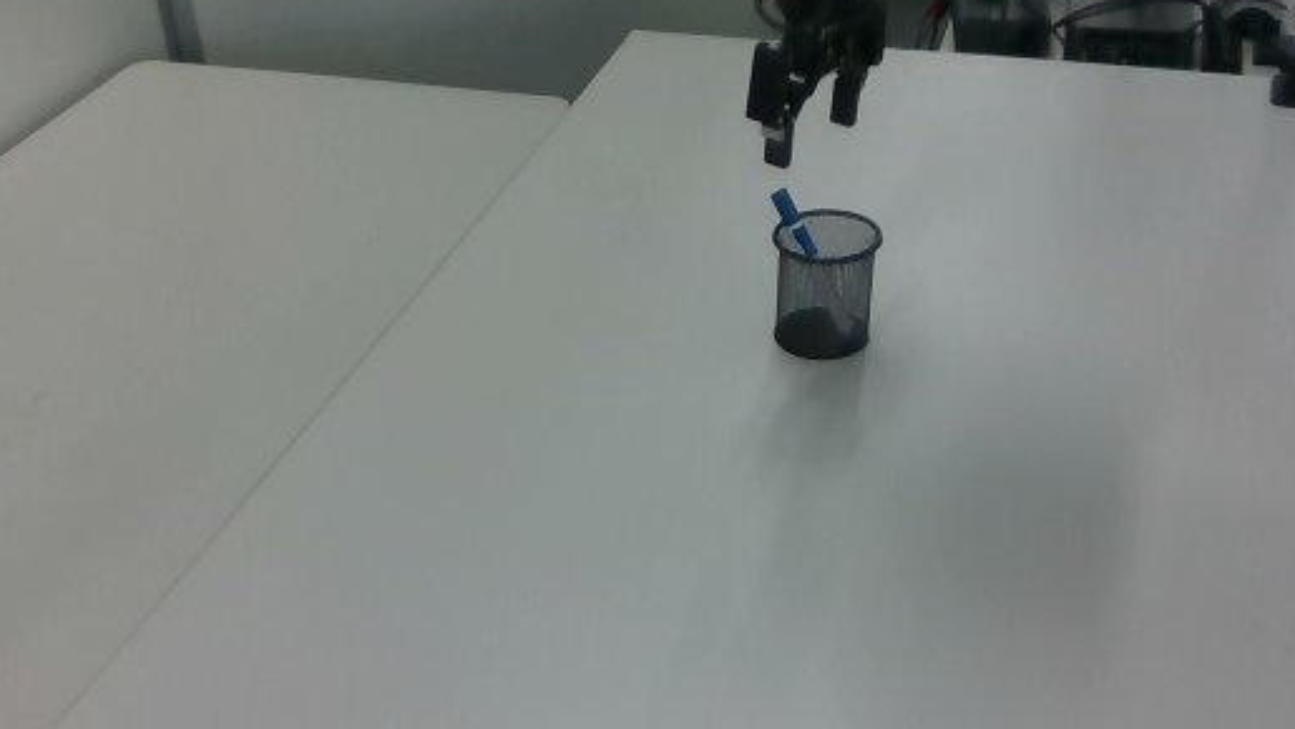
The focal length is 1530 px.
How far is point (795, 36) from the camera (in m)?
1.16
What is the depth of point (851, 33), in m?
1.18
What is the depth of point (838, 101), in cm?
125.7
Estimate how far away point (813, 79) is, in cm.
116.9
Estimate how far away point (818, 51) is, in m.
1.17
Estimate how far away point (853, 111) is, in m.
1.25
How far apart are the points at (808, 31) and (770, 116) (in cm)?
6.8
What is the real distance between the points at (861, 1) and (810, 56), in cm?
5.4
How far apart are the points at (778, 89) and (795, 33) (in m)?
0.05
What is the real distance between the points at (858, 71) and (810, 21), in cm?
10.2
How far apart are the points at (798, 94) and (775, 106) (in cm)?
3.0
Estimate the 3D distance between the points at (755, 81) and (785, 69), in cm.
2.7
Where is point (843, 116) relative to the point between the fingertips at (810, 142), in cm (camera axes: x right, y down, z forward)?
3.0, -2.5, 2.0
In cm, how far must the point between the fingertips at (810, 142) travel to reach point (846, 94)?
5.1
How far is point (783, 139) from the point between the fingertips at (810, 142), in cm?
5.7
